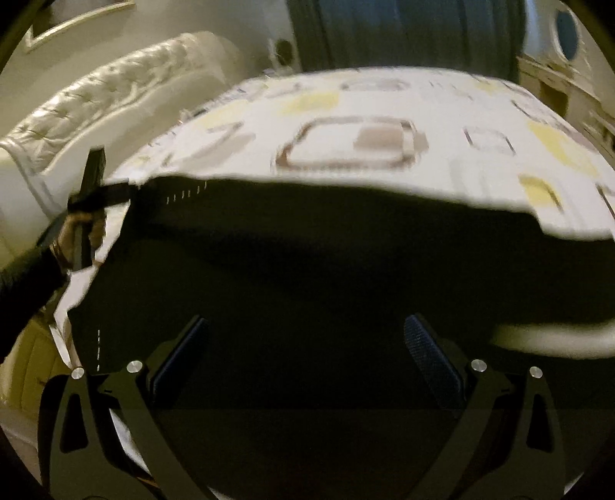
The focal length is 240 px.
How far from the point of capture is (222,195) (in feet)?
1.058

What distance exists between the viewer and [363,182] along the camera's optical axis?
30.0 centimetres

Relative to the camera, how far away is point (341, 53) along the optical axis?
2.052 m

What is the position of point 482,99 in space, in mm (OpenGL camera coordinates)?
(598, 507, -512)

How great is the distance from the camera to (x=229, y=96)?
112.1cm

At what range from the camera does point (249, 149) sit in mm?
467

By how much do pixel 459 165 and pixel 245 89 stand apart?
1.407m

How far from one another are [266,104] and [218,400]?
895 mm

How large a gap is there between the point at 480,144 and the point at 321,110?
0.407m

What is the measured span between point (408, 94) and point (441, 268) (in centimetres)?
67.3

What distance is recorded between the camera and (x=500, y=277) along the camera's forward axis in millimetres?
152

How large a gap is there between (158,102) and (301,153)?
3.418 feet

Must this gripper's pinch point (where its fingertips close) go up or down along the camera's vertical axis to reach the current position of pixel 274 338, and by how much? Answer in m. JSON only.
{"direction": "down", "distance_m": 0.034}

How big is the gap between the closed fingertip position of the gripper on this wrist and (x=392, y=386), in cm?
8.0

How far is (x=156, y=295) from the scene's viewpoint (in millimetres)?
231

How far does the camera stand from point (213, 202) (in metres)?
0.315

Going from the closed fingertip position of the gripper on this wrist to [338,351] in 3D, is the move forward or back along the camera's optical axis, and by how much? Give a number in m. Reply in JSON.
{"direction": "forward", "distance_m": 0.029}

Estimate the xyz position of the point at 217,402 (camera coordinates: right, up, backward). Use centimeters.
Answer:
(-7.0, -12.0, -14.7)

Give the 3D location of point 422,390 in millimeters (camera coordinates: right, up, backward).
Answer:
(78, -95, -124)

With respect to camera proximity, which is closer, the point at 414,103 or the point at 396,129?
the point at 396,129

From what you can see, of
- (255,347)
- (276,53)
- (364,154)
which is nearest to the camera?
(255,347)

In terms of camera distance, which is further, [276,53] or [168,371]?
[276,53]

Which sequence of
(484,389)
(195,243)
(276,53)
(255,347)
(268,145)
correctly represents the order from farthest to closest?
1. (276,53)
2. (268,145)
3. (195,243)
4. (255,347)
5. (484,389)

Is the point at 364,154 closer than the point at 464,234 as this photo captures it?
No

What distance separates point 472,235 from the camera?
0.612ft

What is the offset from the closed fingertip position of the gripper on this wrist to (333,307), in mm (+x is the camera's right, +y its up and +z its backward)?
(20, -10, -53)

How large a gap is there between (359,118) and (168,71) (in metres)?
1.220
